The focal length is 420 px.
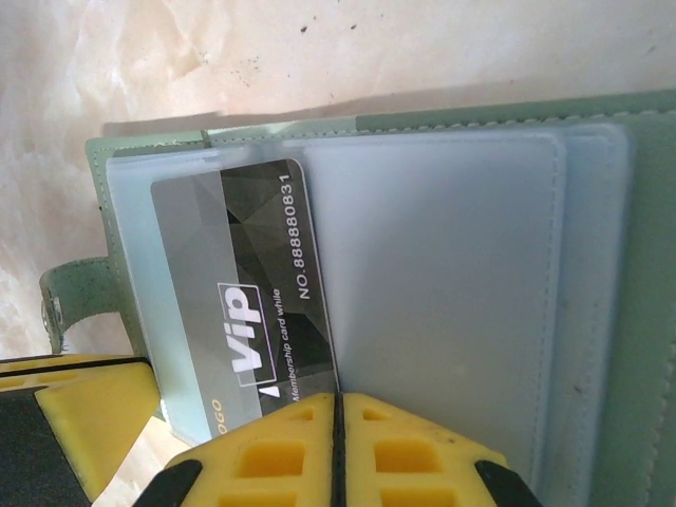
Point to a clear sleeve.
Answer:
(444, 296)

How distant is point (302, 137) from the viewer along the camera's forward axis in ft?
0.309

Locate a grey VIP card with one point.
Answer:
(254, 285)

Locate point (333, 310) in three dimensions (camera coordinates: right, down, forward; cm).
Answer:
(-0.1, 1.2, 9.3)

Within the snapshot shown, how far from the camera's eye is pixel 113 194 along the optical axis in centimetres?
12.5

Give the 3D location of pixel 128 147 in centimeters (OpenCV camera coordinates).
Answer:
(-6.8, -3.6, 13.3)

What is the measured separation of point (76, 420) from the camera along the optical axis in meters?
0.114

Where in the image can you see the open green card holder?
[644,317]

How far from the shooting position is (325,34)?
85mm

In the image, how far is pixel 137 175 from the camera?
11.5 centimetres

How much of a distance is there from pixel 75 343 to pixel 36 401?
9.7cm

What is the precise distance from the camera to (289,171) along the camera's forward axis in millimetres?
87

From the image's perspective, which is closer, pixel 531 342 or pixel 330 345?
pixel 531 342

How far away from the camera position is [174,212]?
0.109 meters

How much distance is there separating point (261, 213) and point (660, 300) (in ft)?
0.246

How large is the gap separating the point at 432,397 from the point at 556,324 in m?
0.029

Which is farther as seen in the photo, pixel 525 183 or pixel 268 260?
pixel 268 260

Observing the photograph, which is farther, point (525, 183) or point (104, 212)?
point (104, 212)

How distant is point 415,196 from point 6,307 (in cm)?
26.6

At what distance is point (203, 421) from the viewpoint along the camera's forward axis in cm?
13.1
